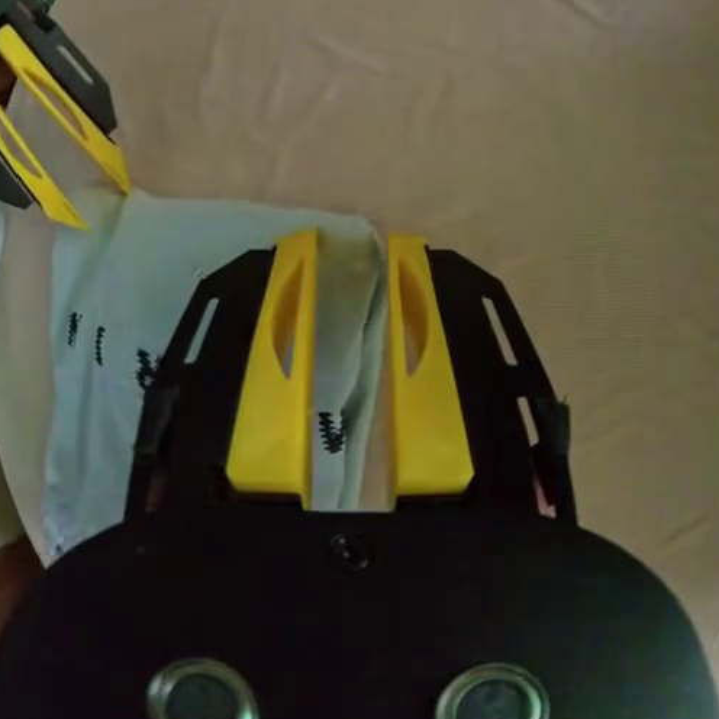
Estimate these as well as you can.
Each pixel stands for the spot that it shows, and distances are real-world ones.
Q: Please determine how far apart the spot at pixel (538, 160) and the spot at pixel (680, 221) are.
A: They're about 83 millimetres apart.
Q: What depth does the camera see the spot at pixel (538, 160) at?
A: Estimated at 173 millimetres.
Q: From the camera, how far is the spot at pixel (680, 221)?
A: The depth is 160 millimetres.
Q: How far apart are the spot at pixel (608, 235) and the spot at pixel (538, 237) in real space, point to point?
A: Estimated: 36 millimetres.
